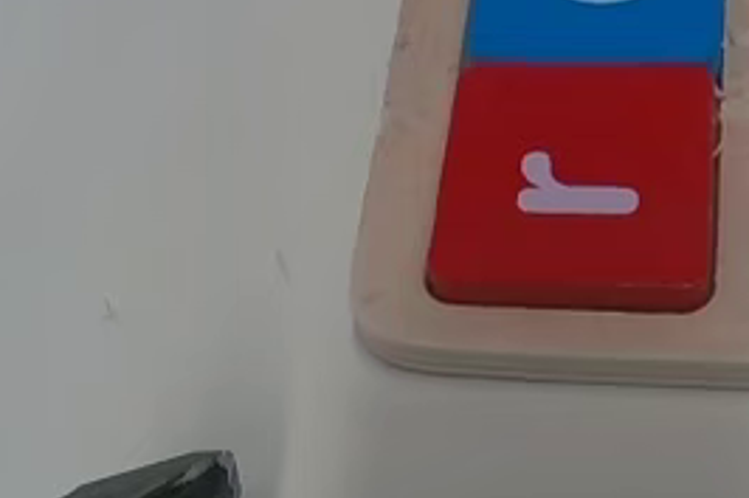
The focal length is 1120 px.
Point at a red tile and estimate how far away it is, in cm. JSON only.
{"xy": [578, 170], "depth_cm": 12.7}
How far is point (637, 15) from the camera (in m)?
0.135
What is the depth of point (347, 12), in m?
0.155
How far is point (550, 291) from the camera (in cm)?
12.2
